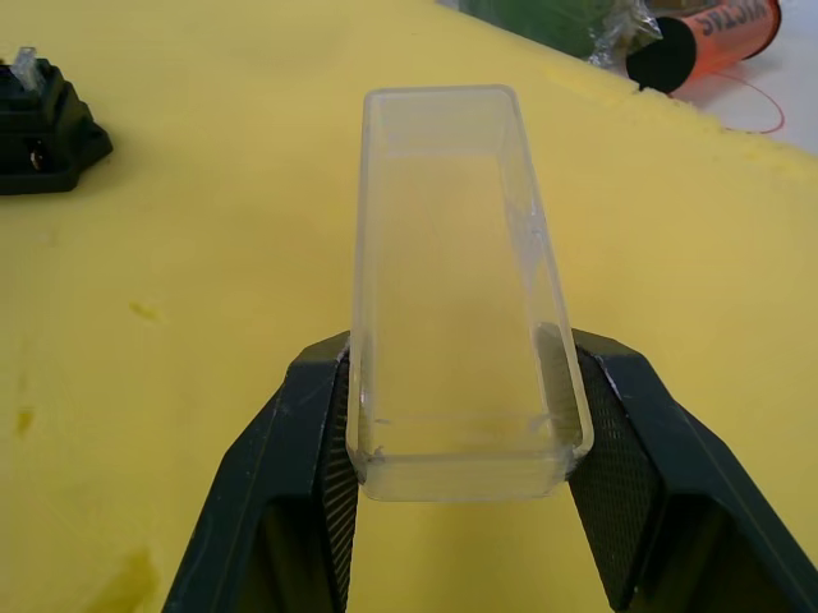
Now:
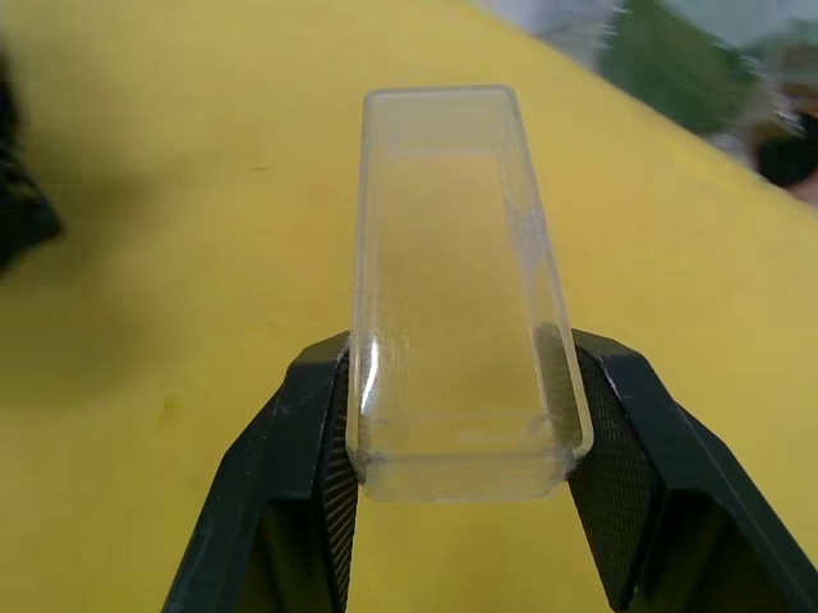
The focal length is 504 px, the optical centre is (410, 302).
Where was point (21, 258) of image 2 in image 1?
out of view
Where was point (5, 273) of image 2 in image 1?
out of view
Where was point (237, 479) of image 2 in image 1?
on the gripper
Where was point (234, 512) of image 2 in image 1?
on the gripper
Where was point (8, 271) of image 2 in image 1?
out of view
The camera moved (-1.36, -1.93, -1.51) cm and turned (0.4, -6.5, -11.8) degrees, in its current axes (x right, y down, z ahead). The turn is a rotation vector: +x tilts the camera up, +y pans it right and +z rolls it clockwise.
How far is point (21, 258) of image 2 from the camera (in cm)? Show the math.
Match in image 1: out of view, so can't triangulate
Estimated depth: about 16.6 cm
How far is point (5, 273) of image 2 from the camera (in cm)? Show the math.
Match in image 1: out of view, so can't triangulate
Estimated depth: about 16.2 cm
